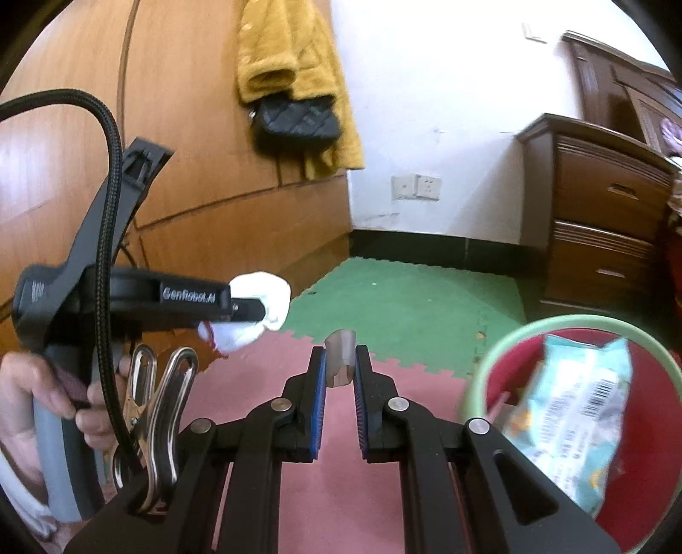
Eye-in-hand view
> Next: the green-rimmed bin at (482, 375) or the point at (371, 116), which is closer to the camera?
The green-rimmed bin at (482, 375)
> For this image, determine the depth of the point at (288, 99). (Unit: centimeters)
Approx. 48.3 centimeters
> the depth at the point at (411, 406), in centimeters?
Approx. 7.7 centimeters
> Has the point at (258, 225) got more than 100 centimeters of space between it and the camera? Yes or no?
No
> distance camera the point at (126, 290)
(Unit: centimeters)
Approx. 7.6 centimeters
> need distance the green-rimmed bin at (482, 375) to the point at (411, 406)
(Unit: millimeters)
Approx. 102 millimeters
